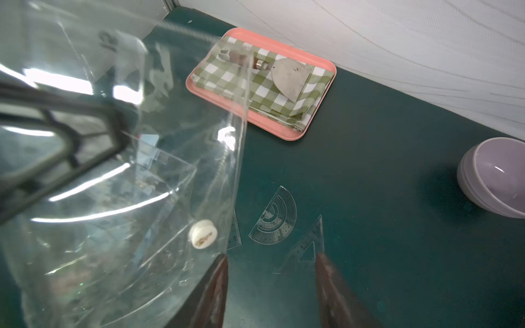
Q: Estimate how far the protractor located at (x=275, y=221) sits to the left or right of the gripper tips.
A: 0.010 meters right
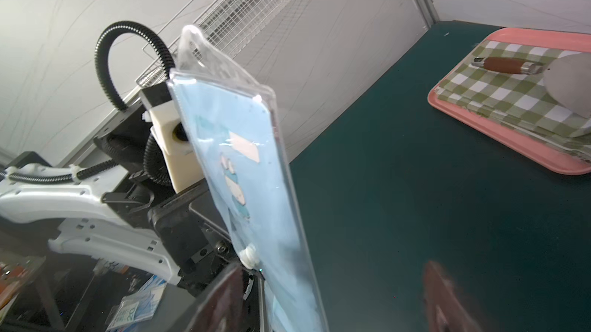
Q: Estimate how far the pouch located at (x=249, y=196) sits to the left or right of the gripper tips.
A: 0.036 meters left
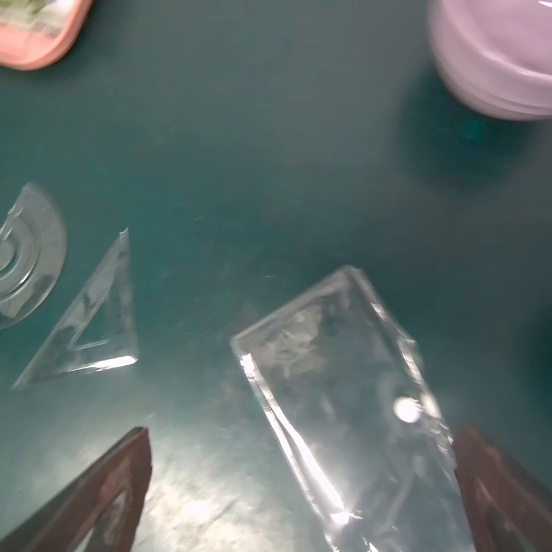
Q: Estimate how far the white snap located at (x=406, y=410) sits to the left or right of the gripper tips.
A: 0.063 meters right
